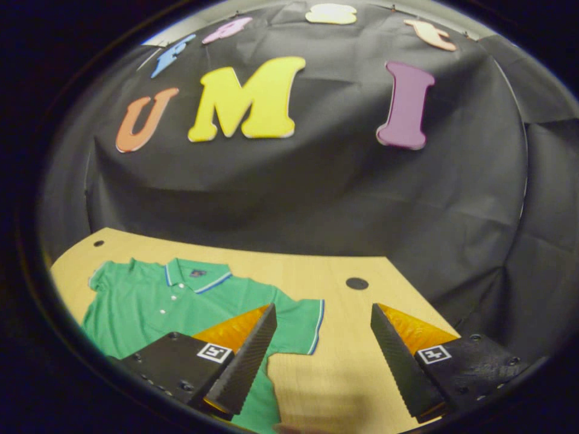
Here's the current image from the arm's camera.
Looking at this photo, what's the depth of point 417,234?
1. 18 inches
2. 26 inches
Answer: 1. 18 inches
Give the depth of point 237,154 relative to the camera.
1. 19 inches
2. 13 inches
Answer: 1. 19 inches
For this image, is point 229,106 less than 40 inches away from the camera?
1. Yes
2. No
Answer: 1. Yes
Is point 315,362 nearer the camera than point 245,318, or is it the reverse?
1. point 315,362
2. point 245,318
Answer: 2. point 245,318
